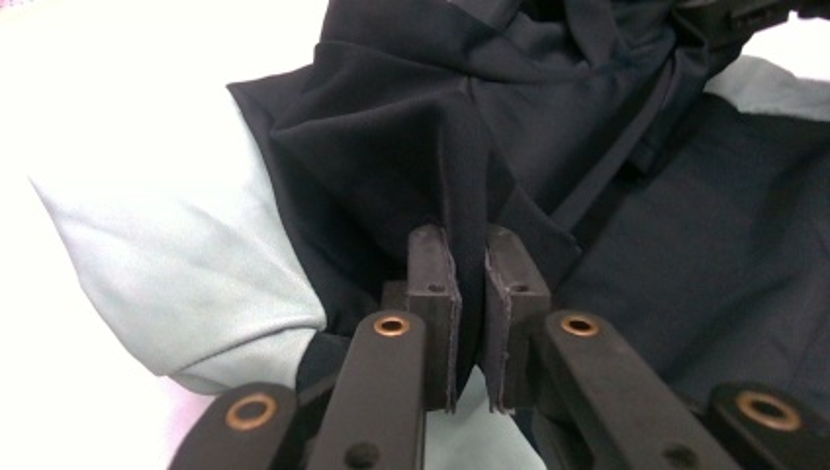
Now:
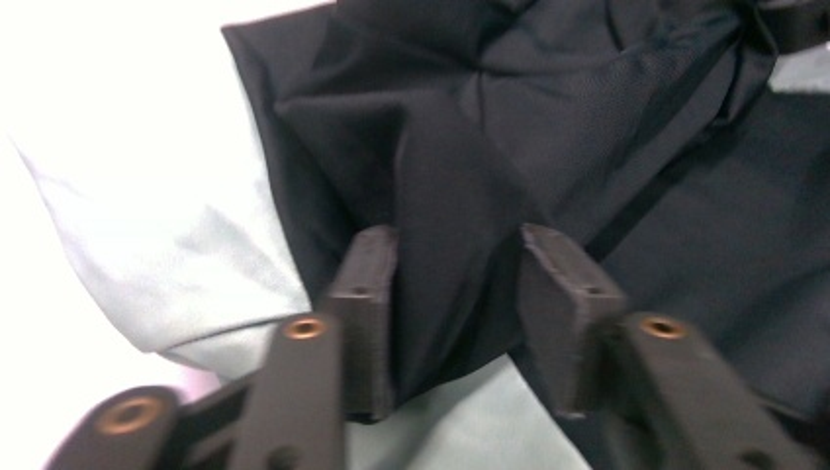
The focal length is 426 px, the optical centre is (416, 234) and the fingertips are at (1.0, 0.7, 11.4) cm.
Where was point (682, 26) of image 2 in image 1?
[638, 45]
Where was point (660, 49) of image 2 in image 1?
[627, 68]
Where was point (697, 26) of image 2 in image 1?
[649, 44]
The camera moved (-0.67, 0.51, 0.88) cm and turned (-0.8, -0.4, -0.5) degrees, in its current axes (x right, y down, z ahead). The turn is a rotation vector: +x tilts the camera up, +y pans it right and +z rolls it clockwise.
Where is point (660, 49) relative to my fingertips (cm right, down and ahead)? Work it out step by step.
Match in image 1: (627, 68)
Lens distortion: small
Without the rotation = (627, 68) rotated by (0.8, 0.4, 0.5) degrees = (633, 62)
Disparity in x = 633 - 660 = -27 px
Pixels from centre = 633 - 416 = 217 px
Depth = (focal length * move right - pixels from centre * move ahead) / disparity = (426 * (-0.67) - 217 * 0.88) / (-27) = (-285.42 - 190.96) / (-27) = -476.38 / (-27) = 17.6 cm
Right of the camera = (x - centre x) * depth / focal length = (660 - 416) * 17.6 / 426 = 10.1 cm
Down from the camera = (y - centre y) * depth / focal length = (49 - 234) * 17.6 / 426 = -7.6 cm
Offset = (right, down, depth) - fingertips = (10.1, -7.6, 17.6) - (1.0, 0.7, 11.4) = (9.1, -8.3, 6.2) cm
Is that point where the fingertips would close? no
